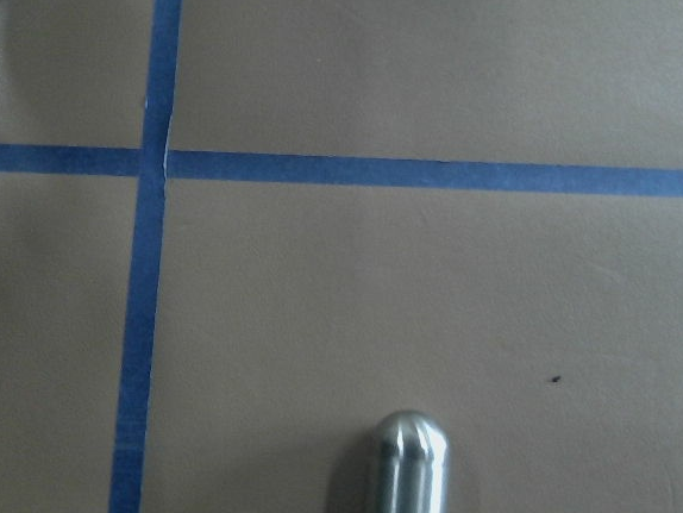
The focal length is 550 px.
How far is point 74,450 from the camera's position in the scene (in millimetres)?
175

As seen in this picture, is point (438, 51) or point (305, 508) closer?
point (305, 508)

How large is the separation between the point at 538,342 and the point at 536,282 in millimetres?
19

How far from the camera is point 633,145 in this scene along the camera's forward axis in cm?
18.8

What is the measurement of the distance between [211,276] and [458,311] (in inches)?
3.22

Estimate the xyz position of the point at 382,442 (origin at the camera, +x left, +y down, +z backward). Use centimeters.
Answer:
(-1.2, 5.5, -16.3)

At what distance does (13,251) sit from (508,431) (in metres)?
0.171

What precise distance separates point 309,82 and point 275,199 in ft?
0.140

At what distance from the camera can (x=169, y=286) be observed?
18.2 cm

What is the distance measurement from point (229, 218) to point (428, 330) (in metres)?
0.076

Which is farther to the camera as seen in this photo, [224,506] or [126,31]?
[126,31]

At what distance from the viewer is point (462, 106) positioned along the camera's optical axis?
0.624 ft

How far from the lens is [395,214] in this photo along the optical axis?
7.29 inches

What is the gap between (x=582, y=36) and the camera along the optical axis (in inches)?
7.62

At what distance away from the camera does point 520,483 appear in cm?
17.3

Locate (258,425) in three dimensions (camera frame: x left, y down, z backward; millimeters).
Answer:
(26, 54, -176)

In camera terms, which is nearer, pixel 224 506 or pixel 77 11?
pixel 224 506

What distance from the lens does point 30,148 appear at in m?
0.189

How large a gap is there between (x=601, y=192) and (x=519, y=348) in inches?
2.37

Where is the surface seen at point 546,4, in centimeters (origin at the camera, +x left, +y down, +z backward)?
(-7.3, -9.0, -19.5)

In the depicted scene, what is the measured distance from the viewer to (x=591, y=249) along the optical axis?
0.600 ft
